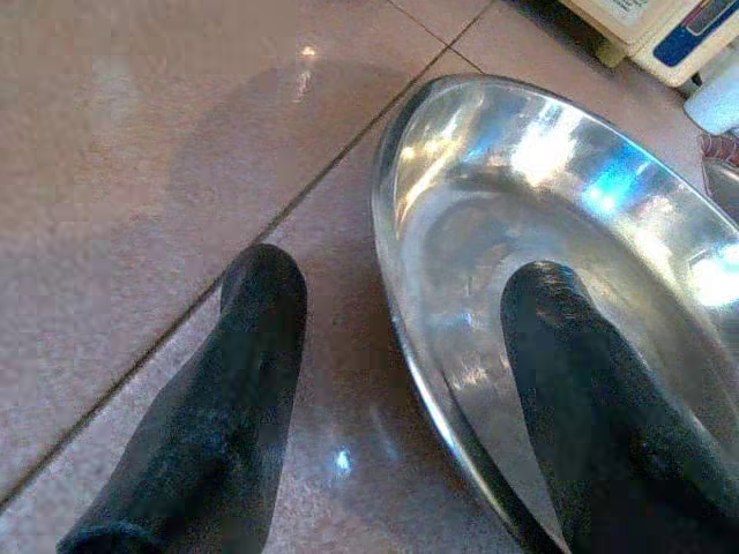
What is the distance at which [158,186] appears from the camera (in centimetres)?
12.0

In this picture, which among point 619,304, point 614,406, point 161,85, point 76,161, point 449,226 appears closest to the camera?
point 614,406

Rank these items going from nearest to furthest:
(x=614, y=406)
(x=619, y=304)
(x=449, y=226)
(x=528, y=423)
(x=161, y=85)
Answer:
(x=614, y=406), (x=528, y=423), (x=161, y=85), (x=449, y=226), (x=619, y=304)

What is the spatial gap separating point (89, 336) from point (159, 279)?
1.9 cm

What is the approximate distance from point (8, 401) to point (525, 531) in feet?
0.297

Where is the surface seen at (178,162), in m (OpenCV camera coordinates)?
(-0.053, -0.032, 0.127)

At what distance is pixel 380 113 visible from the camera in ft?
0.584

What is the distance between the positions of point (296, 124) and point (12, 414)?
113 mm

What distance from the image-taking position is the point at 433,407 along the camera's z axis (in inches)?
2.94

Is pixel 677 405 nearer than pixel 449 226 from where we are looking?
Yes

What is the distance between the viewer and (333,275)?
129 mm

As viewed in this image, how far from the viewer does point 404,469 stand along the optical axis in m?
0.109

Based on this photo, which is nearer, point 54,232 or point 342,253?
point 54,232

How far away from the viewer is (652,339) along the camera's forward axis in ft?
0.598

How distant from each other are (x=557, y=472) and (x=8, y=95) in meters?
0.148

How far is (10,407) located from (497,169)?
165 mm

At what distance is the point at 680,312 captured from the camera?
0.619 ft

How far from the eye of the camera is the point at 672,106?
355 millimetres

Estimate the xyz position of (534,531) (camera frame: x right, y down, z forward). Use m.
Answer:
(0.024, 0.037, 0.068)

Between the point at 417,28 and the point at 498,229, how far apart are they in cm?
12.3

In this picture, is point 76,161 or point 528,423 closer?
point 528,423

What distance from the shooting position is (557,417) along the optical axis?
0.243 ft

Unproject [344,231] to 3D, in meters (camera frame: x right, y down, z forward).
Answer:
(-0.008, -0.014, 0.140)
